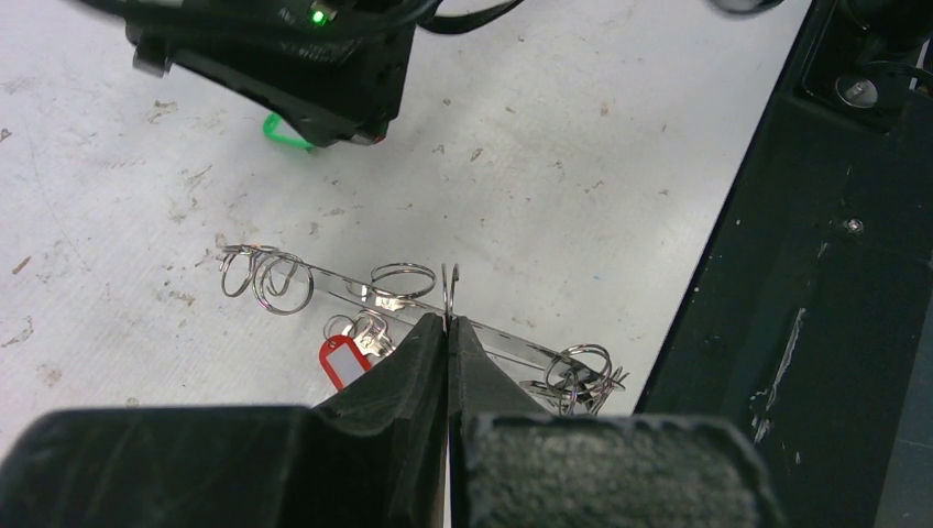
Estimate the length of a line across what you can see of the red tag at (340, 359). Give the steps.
Physical size ~ 2.2 cm
Endpoints: (324, 371), (358, 348)
Size in the image = sqrt((358 - 324)**2 + (371 - 348)**2) = 41 px
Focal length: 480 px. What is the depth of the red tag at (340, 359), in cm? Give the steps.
Depth = focal length * physical size / size in the image = 480 * 2.2 / 41 = 25.8 cm
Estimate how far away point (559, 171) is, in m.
0.311
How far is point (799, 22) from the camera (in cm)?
36.4
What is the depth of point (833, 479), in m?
0.260
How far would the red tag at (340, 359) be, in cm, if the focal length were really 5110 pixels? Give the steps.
Depth = focal length * physical size / size in the image = 5110 * 2.2 / 41 = 274.2 cm
